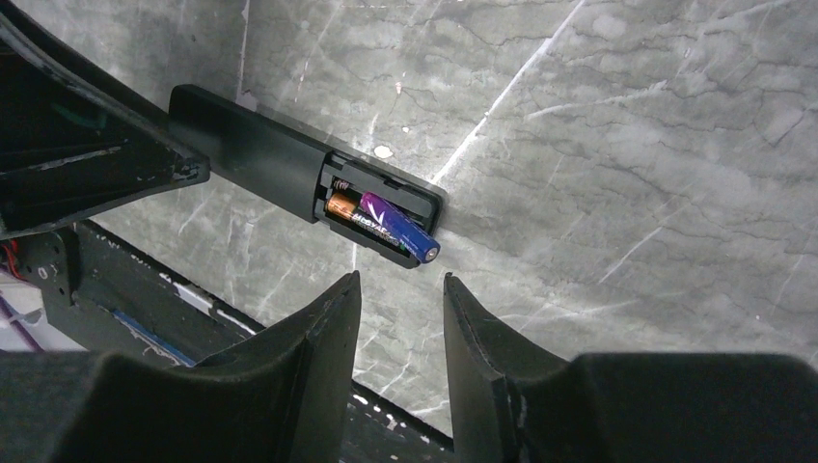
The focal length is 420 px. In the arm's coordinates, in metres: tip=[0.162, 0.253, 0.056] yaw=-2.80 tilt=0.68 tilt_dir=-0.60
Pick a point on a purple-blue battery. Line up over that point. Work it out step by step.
Purple-blue battery: pixel (422, 245)
Where the gripper would land: (427, 259)
Gap right in the picture: about -0.002 m
Gap up in the picture: about 0.006 m
Picture right, in the arm's axes = (cos(yaw), sin(yaw)) = (cos(-2.80), sin(-2.80)) = (-0.942, -0.335)
Picture up, in the arm's axes = (-sin(yaw), cos(yaw)) = (0.335, -0.942)
Move = gap right * picture right + gap up * picture up = -0.002 * (-0.942, -0.335) + 0.006 * (0.335, -0.942) = (0.004, -0.005) m
New position = tip + move = (0.162, 0.253) + (0.004, -0.005) = (0.166, 0.248) m
Length of the move = sqrt(0.004^2 + (-0.005)^2) = 0.006 m
Lined up before moving (within 0.02 m)? 0.006 < 0.02, so yes
